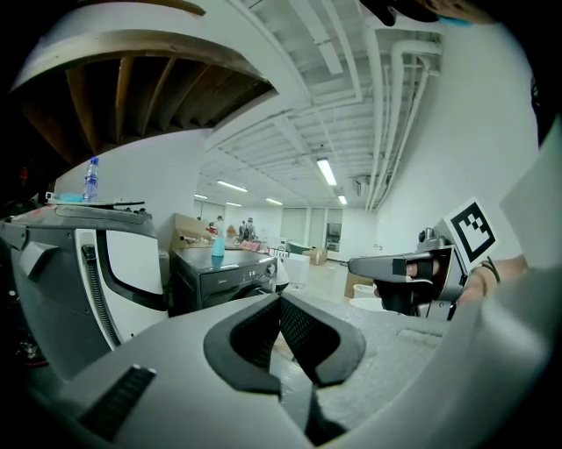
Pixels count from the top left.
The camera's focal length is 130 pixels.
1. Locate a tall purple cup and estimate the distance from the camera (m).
I can't spot any tall purple cup.
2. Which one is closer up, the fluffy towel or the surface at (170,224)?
I can't find the fluffy towel in this picture.
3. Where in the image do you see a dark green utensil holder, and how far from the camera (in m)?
The camera can't see the dark green utensil holder from here.
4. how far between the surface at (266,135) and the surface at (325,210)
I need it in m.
4.13 m
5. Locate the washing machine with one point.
(224,276)
